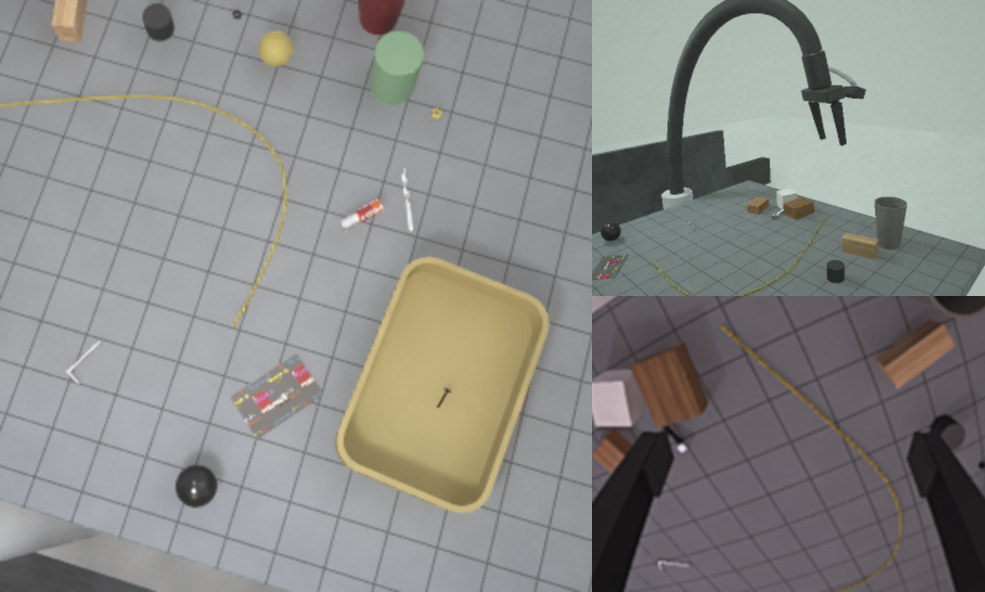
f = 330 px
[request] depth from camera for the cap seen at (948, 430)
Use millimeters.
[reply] 321
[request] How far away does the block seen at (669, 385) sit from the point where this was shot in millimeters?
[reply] 285
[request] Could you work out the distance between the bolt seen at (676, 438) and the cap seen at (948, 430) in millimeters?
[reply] 289
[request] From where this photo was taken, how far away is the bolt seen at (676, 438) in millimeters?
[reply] 336
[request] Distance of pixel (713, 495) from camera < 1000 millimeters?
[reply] yes
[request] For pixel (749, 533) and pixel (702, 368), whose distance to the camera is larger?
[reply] pixel (749, 533)
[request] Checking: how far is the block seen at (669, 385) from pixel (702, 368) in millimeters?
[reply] 41
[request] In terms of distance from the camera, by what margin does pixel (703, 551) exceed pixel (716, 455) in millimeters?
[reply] 73
